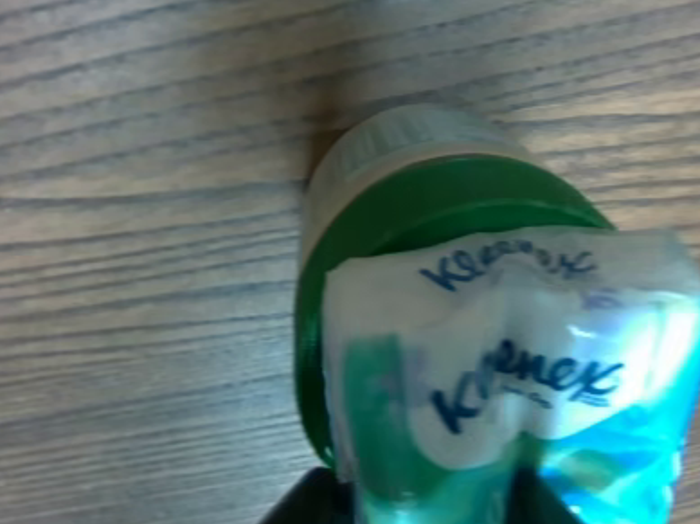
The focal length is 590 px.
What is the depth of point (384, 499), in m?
0.080
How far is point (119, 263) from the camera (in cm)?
16.8
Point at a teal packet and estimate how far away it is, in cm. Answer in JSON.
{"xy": [519, 344], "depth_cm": 7.6}
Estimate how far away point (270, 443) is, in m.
0.205
